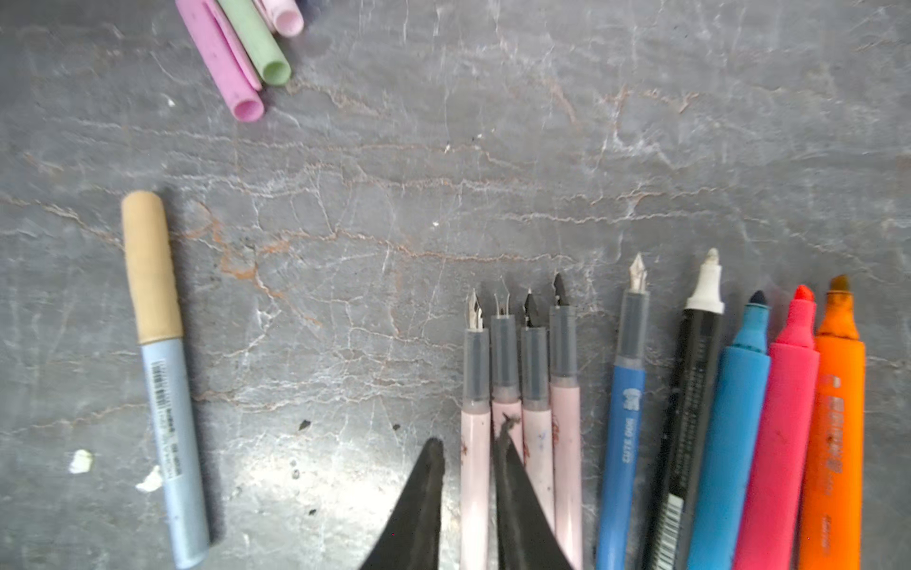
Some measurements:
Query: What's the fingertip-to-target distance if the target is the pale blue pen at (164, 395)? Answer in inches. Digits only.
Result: 4.7
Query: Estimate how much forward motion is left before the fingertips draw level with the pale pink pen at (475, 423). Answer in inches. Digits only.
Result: 1.0
